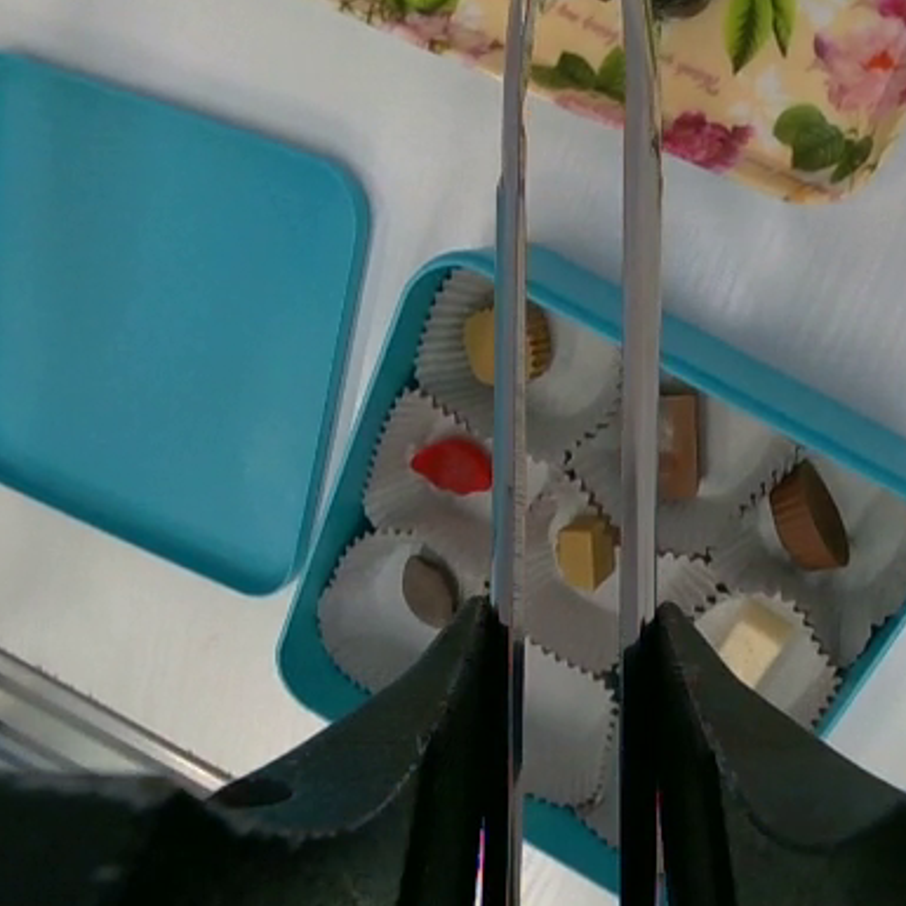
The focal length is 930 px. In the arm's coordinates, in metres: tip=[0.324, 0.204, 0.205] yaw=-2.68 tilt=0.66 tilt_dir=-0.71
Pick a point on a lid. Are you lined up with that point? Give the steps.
Lid: at (156, 260)
Spot straight below the gripper: (732, 424)
Error right in the picture ≈ -0.238 m
Error up in the picture ≈ 0.050 m
Picture right, in the arm's axes = (cos(yaw), sin(yaw)) = (cos(-2.68), sin(-2.68)) = (-0.895, -0.445)
Picture up, in the arm's axes = (-sin(yaw), cos(yaw)) = (0.445, -0.895)
Move = error right × picture right + error up × picture up = -0.238 × (-0.895, -0.445) + 0.050 × (0.445, -0.895) = (0.235, 0.061) m
New position = tip + move = (0.324, 0.204) + (0.235, 0.061) = (0.559, 0.265) m
Distance to move = √(0.235² + 0.061²) = 0.243 m
Lined up (within 0.02 m)? 0.243 ≥ 0.02, so no
